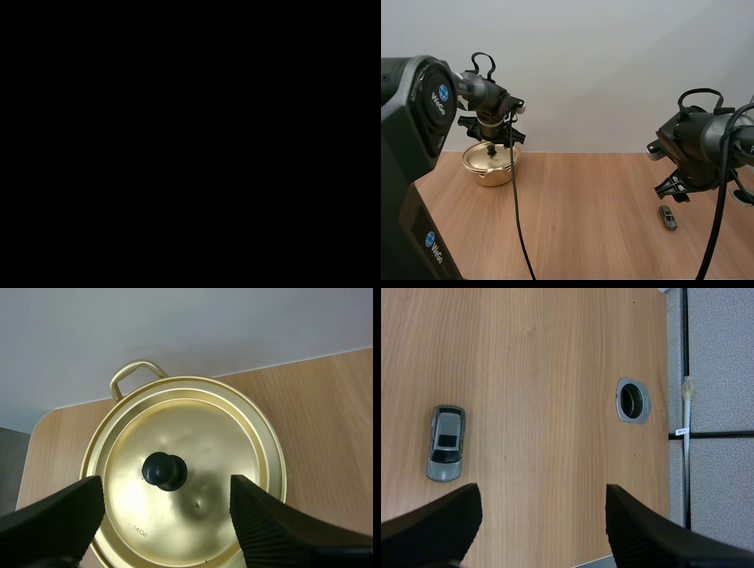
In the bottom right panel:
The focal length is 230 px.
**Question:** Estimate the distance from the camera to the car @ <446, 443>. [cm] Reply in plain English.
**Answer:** About 19.2cm from the camera.

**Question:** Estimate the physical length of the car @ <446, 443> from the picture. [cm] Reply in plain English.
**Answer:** 6.8cm end to end.

